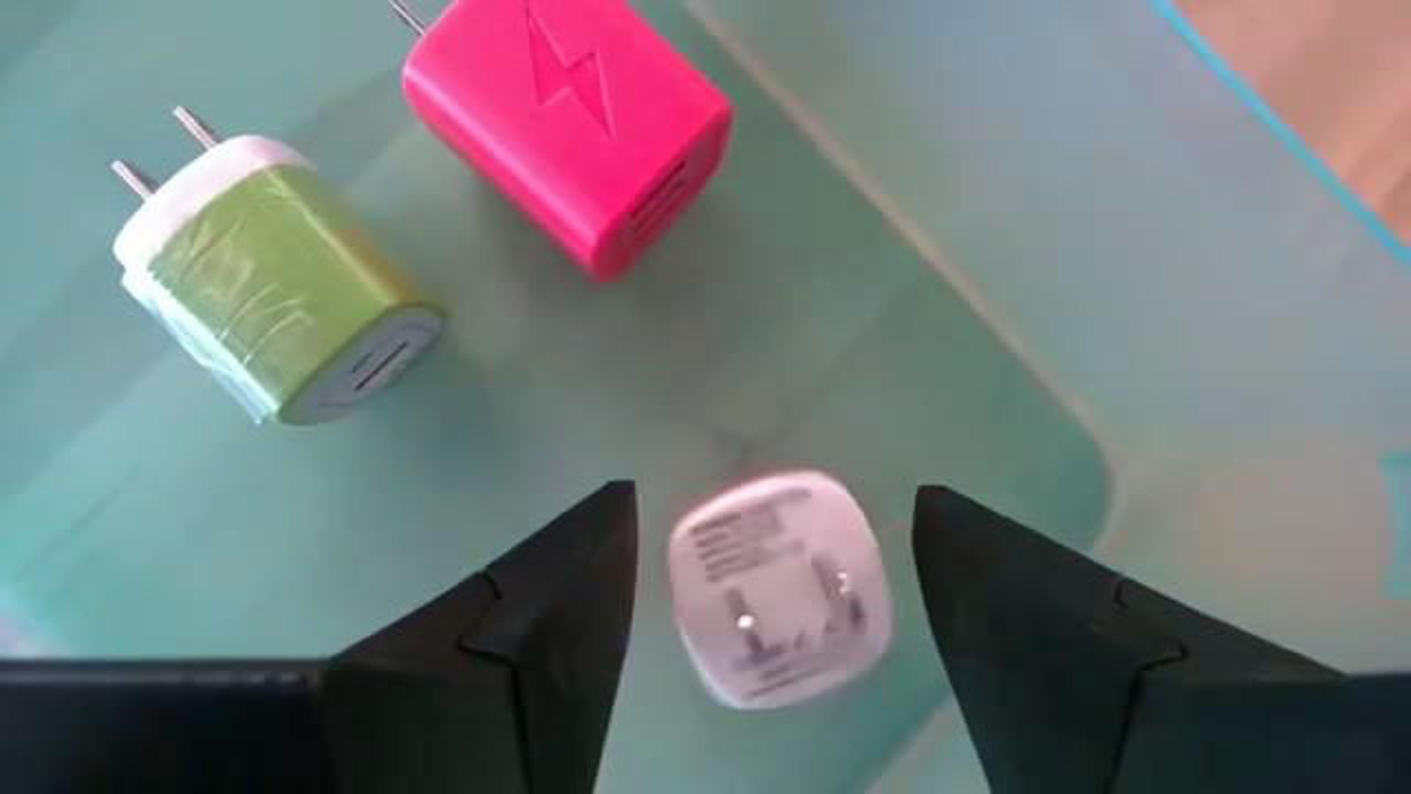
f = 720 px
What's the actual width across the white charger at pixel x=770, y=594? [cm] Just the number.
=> 3
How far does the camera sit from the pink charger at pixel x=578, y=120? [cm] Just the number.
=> 11
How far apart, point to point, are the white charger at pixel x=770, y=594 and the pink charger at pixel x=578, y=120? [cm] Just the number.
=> 8
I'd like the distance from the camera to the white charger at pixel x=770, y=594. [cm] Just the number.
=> 10
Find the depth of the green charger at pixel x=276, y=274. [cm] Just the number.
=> 11
